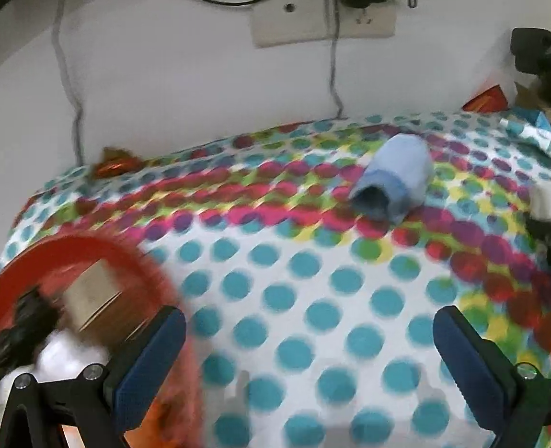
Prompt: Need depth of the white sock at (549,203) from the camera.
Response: 0.171m

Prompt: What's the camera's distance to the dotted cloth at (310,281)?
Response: 0.214m

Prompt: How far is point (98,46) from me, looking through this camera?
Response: 0.267m

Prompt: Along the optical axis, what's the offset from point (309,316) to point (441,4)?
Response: 0.059m

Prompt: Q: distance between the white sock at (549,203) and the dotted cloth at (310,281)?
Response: 0.221m

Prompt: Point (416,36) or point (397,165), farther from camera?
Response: point (416,36)

